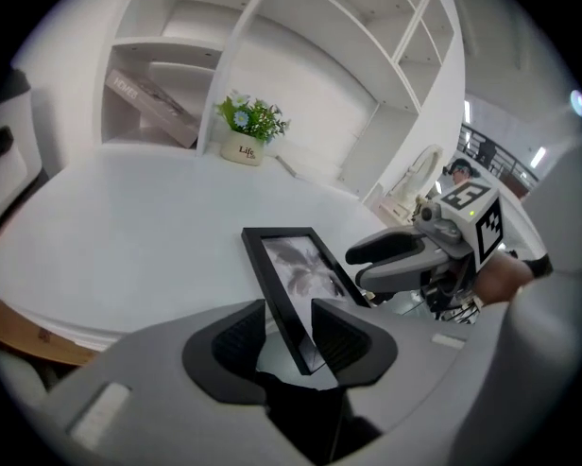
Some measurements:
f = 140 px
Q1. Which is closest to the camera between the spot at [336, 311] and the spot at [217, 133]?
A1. spot at [336, 311]

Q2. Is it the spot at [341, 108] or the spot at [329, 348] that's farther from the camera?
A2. spot at [341, 108]

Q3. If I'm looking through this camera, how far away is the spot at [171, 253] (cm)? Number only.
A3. 11.6

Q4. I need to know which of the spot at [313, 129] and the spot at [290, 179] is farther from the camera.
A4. spot at [313, 129]

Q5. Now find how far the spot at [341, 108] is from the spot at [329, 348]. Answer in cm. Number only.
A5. 84.8

